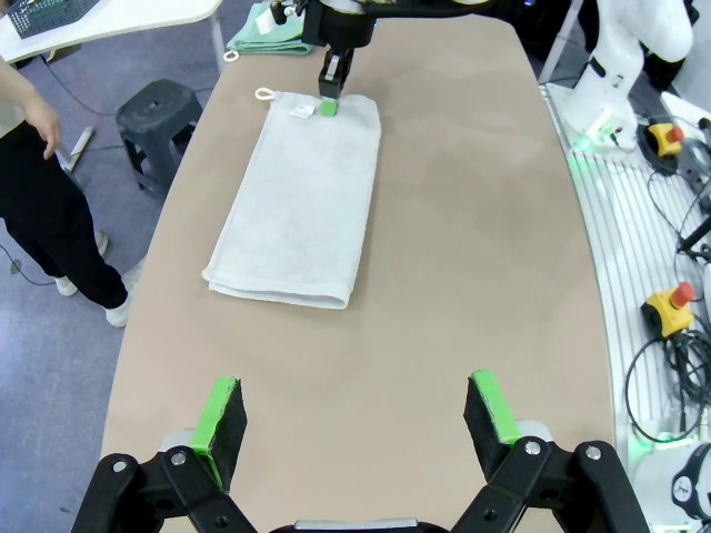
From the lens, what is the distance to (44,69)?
7.004ft

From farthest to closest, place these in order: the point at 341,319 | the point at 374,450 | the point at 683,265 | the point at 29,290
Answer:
the point at 29,290 → the point at 683,265 → the point at 341,319 → the point at 374,450

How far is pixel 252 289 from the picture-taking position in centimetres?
45.1

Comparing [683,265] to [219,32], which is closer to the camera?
[683,265]

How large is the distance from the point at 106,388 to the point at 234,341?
1.155m

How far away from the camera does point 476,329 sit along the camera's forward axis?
1.467 feet

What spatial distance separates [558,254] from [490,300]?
131 millimetres

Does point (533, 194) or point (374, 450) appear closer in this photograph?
point (374, 450)

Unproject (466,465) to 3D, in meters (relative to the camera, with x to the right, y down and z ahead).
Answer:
(0.118, 0.201, 0.379)

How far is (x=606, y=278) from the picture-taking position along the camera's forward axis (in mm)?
644

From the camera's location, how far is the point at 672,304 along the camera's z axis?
0.553m

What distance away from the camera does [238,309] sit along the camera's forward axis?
0.447 metres

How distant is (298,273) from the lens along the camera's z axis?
46.8cm

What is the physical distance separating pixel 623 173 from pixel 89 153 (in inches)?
89.12

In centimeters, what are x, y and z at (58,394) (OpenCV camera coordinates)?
(-112.2, 46.0, 119.4)

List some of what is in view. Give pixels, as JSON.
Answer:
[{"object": "basket", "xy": [44, 13]}]

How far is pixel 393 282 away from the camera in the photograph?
46.9cm

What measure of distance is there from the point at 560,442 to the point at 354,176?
0.425m
